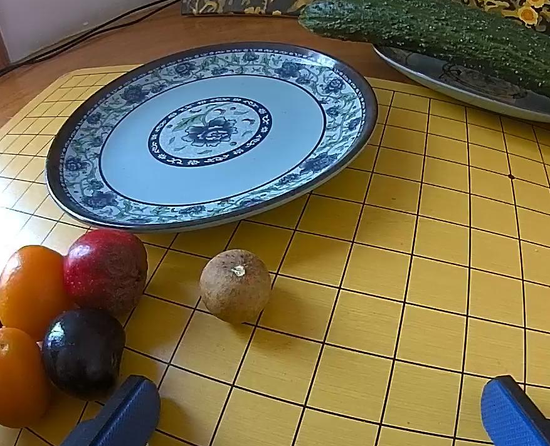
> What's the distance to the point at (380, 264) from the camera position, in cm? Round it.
14 centimeters
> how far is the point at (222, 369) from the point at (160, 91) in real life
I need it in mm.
191 millimeters
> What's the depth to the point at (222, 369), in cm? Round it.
12 centimeters
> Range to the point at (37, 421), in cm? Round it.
10 centimeters
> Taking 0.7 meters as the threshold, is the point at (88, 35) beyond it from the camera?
no
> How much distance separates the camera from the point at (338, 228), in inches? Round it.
6 inches
